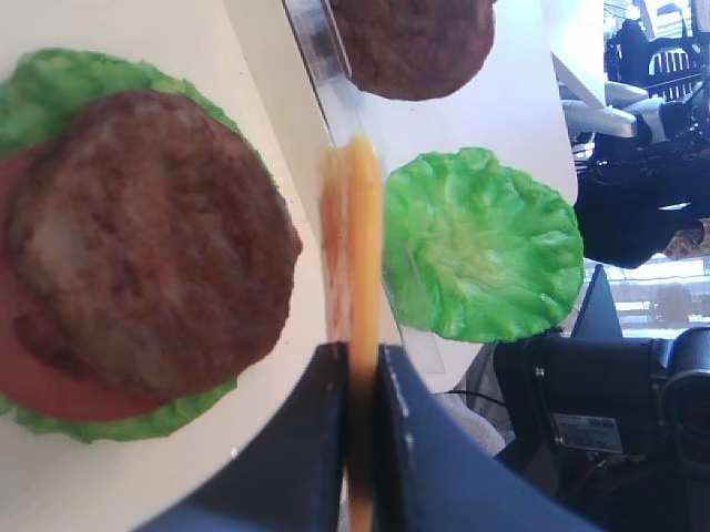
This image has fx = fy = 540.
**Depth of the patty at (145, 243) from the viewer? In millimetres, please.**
149 millimeters

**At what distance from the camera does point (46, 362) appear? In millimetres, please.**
134 millimeters

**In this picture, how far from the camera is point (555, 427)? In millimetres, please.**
474 millimeters

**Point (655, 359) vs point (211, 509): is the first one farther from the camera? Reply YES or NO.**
YES

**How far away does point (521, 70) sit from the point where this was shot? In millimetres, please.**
530 millimeters

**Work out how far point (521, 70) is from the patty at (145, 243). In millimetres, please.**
469 millimeters

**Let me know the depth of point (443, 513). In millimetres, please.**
61 millimeters

